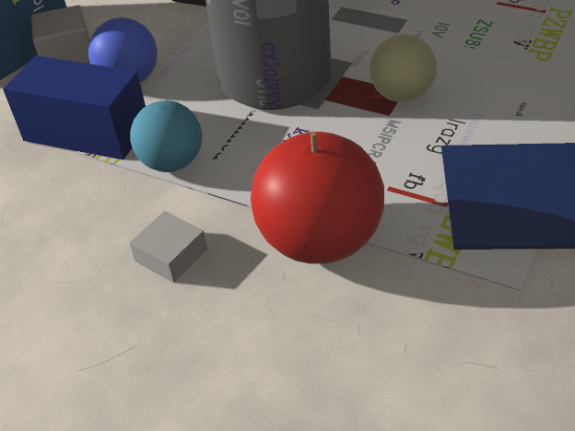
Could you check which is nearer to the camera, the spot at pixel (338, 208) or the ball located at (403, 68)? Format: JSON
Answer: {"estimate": "spot at pixel (338, 208)"}
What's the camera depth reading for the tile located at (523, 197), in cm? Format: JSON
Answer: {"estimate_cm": 41.9}
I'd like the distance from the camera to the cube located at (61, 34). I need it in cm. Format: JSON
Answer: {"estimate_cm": 51.1}
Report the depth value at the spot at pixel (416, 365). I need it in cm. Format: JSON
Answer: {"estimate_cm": 35.6}
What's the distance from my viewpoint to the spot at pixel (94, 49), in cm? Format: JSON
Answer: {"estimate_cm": 49.2}
